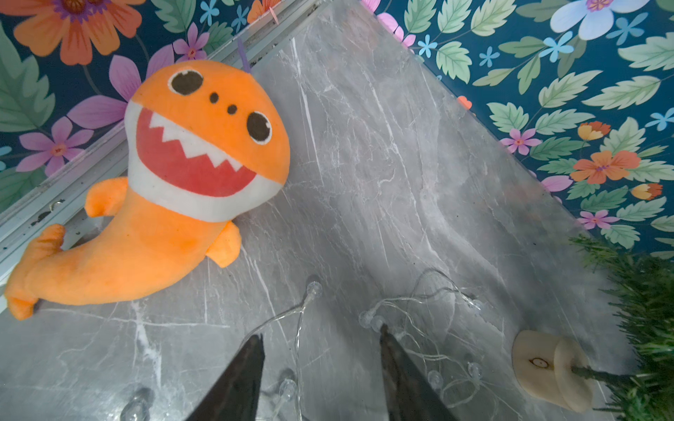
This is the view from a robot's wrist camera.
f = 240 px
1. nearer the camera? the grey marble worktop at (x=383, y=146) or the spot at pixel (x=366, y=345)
The spot at pixel (x=366, y=345) is closest.
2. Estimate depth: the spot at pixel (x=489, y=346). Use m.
Looks like 0.327 meters.
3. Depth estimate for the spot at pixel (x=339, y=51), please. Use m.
0.361 meters, roughly.
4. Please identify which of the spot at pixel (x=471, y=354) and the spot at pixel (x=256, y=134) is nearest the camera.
It looks like the spot at pixel (x=256, y=134) is nearer.
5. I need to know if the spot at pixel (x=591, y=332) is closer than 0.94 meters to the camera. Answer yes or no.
Yes.
